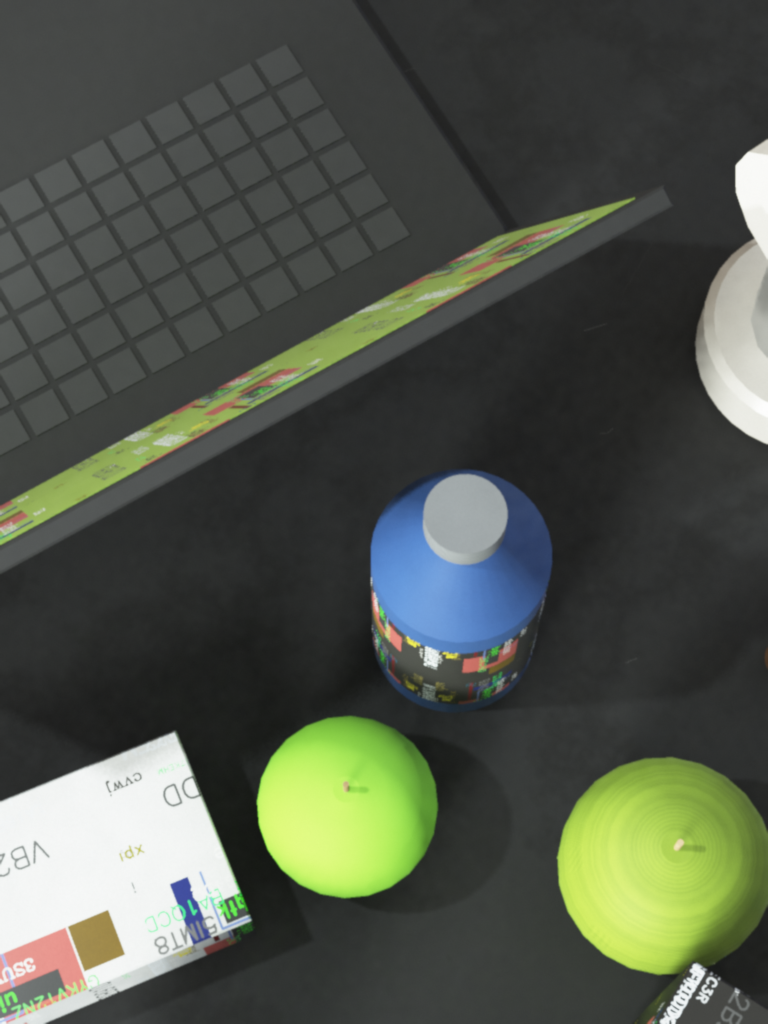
what's the real distance the bottle at (458, 588) to the surface at (368, 130)
=> 28.1 cm
How far away from the viewer does the bottle at (458, 588) sit?
=> 83.3 cm
Tell me the distance from the viewpoint to the surface at (391, 272).
=> 100.5 cm
